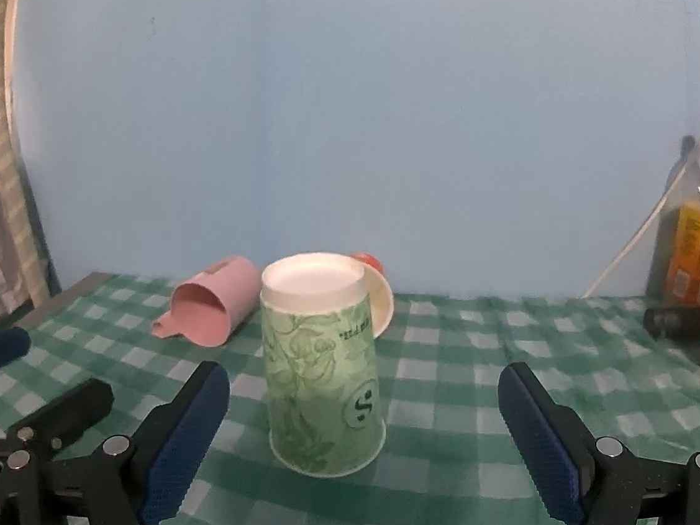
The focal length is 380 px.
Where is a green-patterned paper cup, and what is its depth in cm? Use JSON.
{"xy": [319, 355], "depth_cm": 19.5}
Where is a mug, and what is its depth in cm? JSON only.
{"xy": [202, 321], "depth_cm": 39.0}
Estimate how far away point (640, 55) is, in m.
0.326
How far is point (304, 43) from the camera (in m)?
0.384
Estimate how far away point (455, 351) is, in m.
0.359
